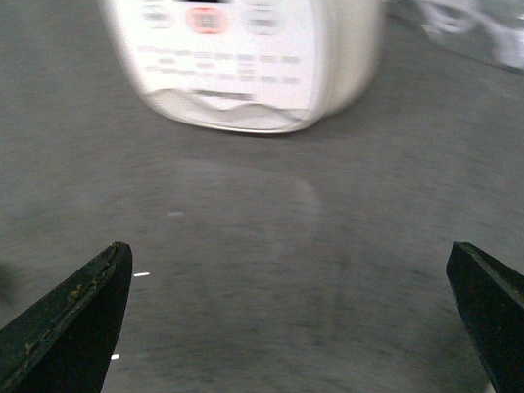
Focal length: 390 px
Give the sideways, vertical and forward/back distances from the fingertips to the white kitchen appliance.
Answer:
11 millimetres to the left; 23 millimetres up; 169 millimetres forward
